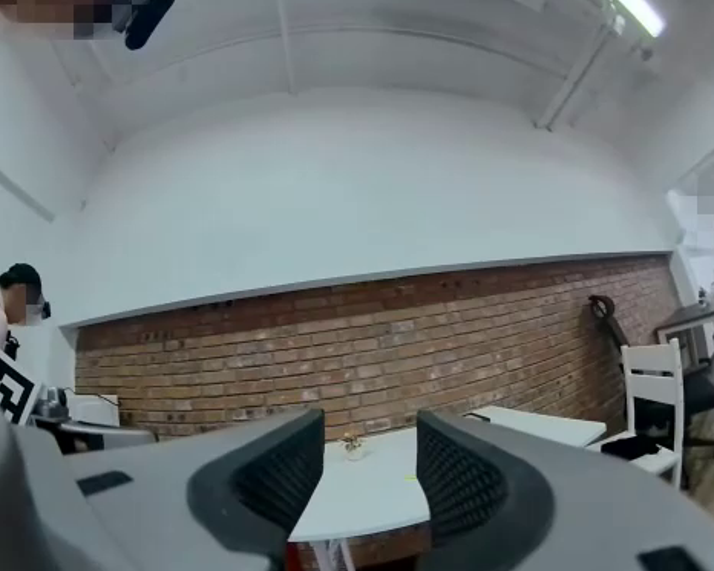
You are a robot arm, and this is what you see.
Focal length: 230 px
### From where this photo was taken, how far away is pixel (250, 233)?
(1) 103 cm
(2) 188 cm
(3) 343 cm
(1)

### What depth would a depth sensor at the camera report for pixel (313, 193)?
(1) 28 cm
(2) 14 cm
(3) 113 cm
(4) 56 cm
(3)

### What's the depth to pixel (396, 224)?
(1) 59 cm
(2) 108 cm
(2)

